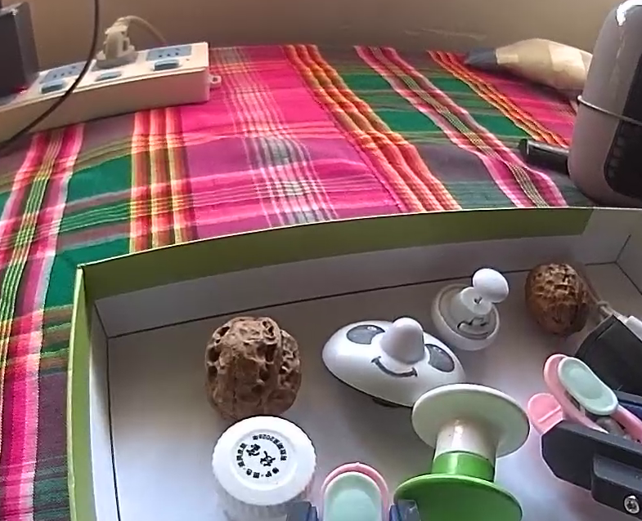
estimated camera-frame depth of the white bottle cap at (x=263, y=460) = 11.7 centimetres
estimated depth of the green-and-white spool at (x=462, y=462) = 11.4 centimetres
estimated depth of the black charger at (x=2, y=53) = 28.7 centimetres
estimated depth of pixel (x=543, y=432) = 13.4 centimetres
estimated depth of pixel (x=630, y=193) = 25.7 centimetres
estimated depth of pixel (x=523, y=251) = 20.1 centimetres
